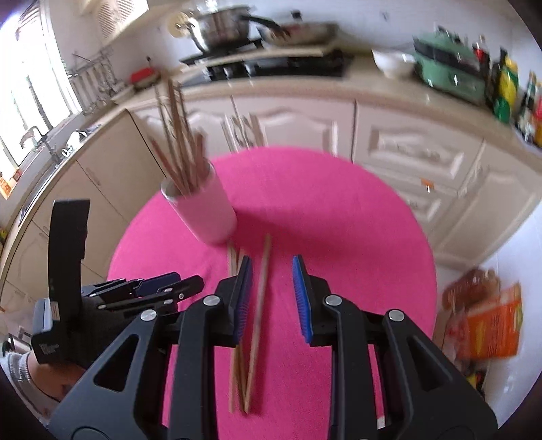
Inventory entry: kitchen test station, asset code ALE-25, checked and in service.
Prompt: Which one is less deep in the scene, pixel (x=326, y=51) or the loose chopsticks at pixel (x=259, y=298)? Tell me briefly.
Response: The loose chopsticks at pixel (x=259, y=298).

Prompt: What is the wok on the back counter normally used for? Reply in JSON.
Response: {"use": "cooking food"}

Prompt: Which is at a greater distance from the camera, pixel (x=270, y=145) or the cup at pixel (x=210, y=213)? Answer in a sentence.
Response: My answer is pixel (x=270, y=145).

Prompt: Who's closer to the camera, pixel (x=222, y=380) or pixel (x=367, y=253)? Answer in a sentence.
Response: It's pixel (x=222, y=380).

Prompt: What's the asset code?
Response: ALE-25

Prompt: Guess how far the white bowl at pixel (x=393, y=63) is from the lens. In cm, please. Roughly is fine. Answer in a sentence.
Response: That's 45 cm.

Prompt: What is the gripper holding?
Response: Nothing, its jaws are empty

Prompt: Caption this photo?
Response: A black two-jawed gripper reaches over a bright pink table in a kitchen, with a robot arm to the left.

